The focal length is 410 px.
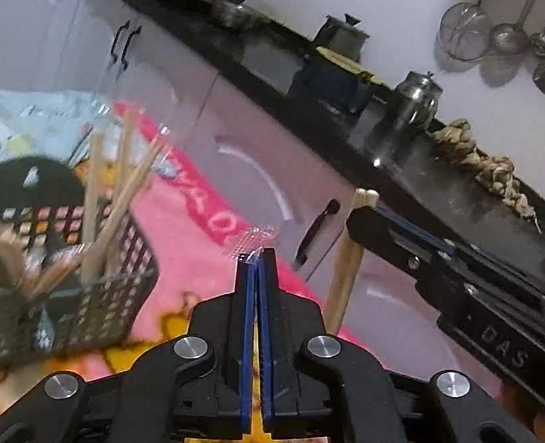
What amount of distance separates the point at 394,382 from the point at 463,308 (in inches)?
2.53

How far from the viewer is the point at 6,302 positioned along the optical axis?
22.4 cm

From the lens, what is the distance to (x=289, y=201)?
2.250 feet

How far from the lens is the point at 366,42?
112.6 centimetres

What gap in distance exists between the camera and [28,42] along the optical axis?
3.710 ft

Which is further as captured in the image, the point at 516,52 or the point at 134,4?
the point at 134,4

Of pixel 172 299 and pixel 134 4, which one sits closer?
pixel 172 299

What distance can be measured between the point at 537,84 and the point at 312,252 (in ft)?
2.397

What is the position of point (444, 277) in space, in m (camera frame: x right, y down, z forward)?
(0.064, 0.022, 0.143)

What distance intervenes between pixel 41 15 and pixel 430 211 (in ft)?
4.363

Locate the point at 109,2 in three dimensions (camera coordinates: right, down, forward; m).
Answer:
(-0.490, -0.651, 1.035)

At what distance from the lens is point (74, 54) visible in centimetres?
121.6

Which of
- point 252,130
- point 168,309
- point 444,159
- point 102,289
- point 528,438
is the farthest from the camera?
point 444,159

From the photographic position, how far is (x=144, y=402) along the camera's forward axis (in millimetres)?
65

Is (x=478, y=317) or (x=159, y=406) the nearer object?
(x=159, y=406)

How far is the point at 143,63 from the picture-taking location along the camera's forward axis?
93.8 cm

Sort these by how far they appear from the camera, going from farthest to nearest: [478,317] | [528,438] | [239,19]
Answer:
[239,19] → [478,317] → [528,438]

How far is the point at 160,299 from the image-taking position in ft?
1.386

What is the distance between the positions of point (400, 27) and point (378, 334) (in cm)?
87.7

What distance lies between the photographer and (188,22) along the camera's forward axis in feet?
2.717

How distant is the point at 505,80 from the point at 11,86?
1.588 m

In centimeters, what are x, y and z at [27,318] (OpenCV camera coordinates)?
(-17.2, 7.5, 25.0)

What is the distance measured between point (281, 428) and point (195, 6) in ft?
3.651
